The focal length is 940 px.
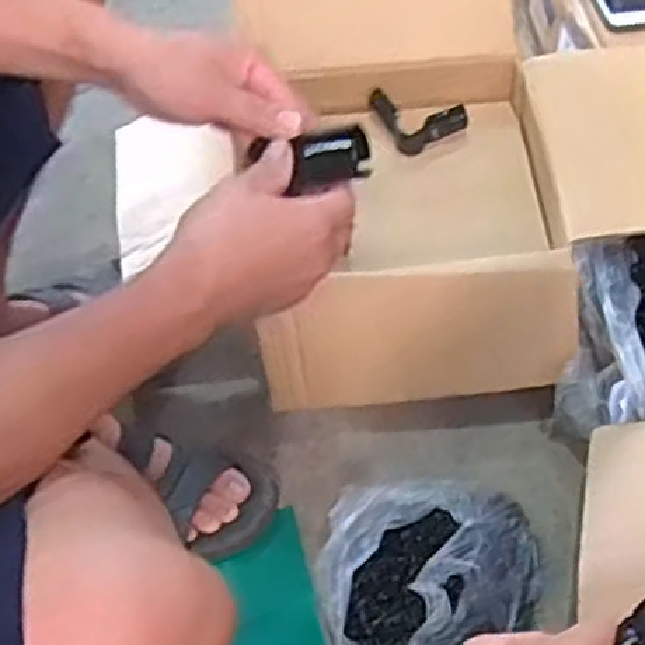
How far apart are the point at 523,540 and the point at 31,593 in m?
0.479

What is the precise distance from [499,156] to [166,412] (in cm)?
45.2

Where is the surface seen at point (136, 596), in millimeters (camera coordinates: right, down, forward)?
(-92, 137, 477)

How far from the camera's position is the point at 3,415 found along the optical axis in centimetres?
52.0

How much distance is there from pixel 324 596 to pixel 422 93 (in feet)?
1.835

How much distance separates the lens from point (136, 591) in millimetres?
477

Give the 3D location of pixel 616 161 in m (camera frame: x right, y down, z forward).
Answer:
(0.291, -0.158, 0.927)

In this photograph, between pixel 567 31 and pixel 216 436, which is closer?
pixel 216 436

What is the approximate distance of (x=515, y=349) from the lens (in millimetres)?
874

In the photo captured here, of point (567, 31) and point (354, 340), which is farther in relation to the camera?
point (567, 31)

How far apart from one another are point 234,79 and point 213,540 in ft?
1.342

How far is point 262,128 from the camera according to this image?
67.0cm

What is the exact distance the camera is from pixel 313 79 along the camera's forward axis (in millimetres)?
1075

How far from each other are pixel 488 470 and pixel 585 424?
106mm

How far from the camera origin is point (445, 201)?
41.46 inches

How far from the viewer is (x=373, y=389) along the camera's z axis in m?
0.903

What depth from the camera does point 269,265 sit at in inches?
23.67

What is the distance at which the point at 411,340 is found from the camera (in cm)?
88.4

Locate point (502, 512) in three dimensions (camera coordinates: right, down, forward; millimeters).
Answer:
(160, 169, 816)

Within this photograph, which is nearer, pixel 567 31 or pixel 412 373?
pixel 412 373

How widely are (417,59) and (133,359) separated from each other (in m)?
0.614
